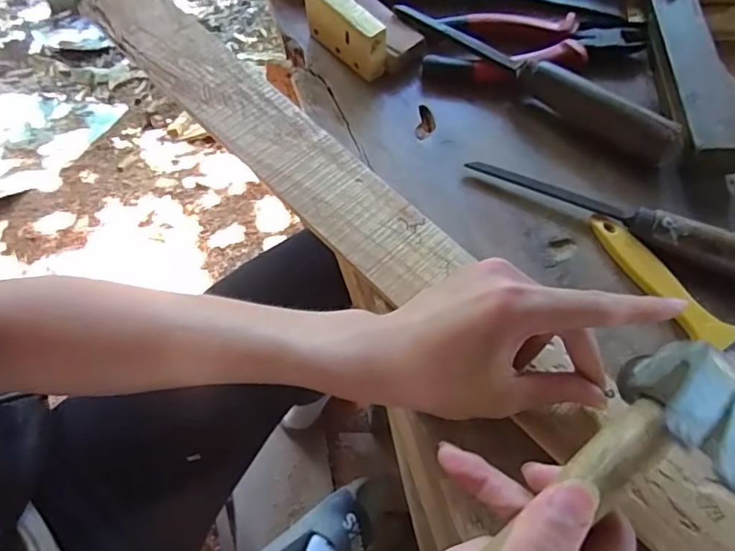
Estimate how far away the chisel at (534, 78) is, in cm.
41.2
